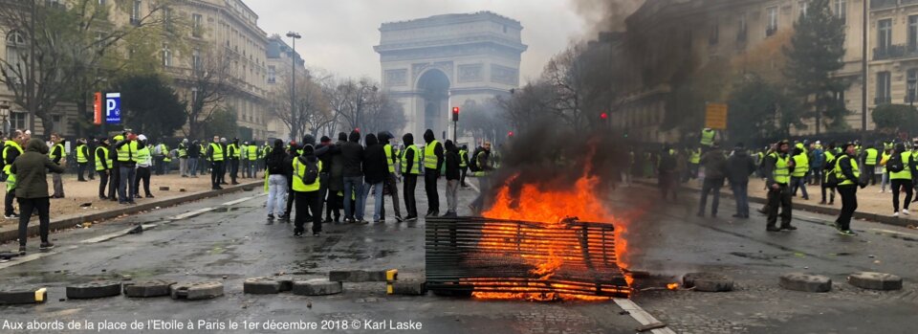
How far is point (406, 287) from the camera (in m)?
6.95
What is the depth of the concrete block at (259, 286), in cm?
697.7
